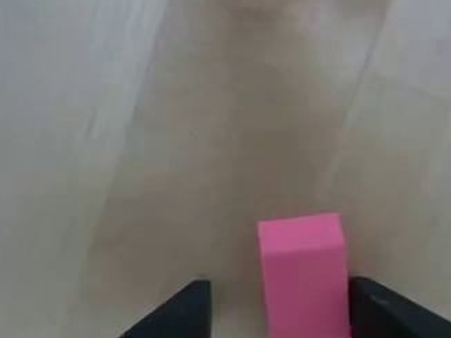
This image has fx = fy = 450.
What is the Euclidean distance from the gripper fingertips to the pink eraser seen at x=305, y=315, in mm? 12
